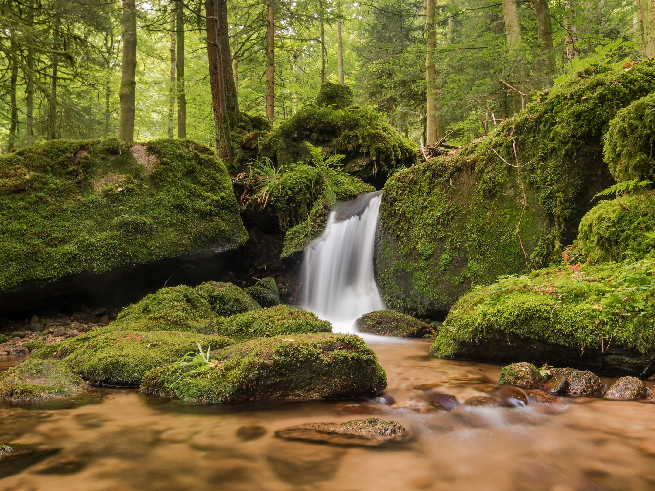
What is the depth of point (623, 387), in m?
2.674
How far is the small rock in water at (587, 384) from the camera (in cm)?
283.0
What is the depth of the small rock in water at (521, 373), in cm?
304.5
